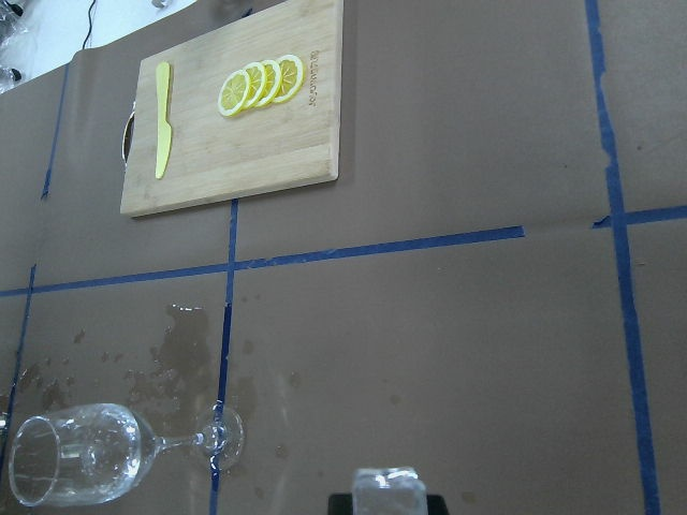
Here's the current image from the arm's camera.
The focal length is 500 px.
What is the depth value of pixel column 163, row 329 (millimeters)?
Approximately 605 millimeters

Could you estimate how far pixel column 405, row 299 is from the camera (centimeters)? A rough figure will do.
Approximately 46 centimeters

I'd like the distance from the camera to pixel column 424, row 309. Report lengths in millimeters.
Approximately 452 millimeters

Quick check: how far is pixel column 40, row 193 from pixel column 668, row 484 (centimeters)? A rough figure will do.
Approximately 90 centimeters

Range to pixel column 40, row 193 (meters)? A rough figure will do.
Approximately 0.81 meters

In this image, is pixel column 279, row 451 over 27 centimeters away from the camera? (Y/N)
Y

